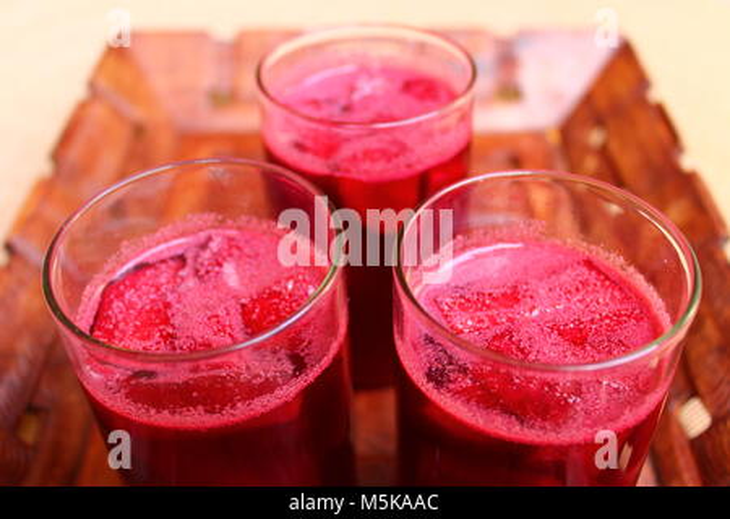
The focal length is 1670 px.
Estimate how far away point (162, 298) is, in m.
0.460
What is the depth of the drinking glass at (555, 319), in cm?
46.0
